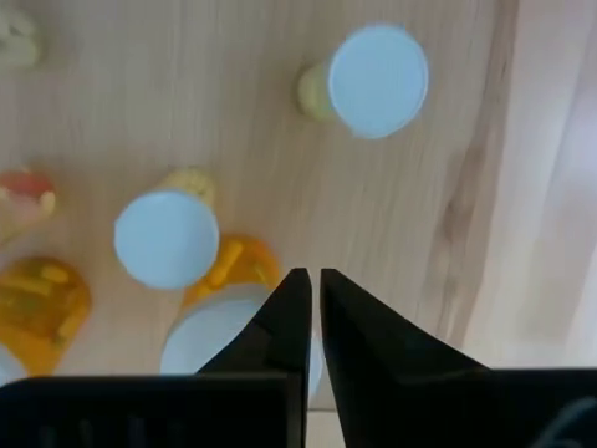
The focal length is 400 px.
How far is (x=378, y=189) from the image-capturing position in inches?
6.80

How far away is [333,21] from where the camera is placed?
0.499ft

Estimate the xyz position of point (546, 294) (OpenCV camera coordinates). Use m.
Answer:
(0.154, 0.044, 0.256)

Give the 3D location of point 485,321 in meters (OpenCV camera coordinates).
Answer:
(0.115, 0.060, 0.254)

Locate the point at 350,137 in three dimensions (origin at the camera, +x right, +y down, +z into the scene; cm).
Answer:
(2.1, -3.5, 16.5)

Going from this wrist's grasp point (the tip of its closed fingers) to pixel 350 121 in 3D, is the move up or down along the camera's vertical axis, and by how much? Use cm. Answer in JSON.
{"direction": "up", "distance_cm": 4.3}

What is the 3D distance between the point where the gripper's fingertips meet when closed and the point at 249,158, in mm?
72

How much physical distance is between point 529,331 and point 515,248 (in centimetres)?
6.0

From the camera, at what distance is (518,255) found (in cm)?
24.5

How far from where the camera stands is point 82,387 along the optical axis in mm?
34

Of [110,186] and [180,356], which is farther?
[110,186]

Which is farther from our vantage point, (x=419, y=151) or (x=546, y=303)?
(x=546, y=303)

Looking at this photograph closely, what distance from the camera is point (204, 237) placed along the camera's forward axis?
0.340 feet

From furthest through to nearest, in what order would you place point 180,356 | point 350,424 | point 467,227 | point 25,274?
point 467,227
point 25,274
point 180,356
point 350,424

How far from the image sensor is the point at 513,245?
0.798 feet

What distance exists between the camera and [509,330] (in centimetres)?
25.9

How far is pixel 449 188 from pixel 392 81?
141 mm

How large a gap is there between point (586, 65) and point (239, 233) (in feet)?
0.681

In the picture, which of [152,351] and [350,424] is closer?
[350,424]

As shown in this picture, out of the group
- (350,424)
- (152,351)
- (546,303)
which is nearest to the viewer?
(350,424)

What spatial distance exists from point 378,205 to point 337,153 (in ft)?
0.096

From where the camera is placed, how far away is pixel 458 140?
0.721 feet

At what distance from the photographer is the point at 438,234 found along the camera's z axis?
0.233m

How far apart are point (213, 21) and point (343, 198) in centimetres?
8.4

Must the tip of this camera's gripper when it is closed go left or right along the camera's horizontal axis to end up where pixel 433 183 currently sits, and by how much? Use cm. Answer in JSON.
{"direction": "right", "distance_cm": 5.2}

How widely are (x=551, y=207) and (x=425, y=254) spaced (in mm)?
109

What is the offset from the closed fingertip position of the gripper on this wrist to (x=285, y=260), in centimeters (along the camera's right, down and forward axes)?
(-1.2, -0.2, 6.4)
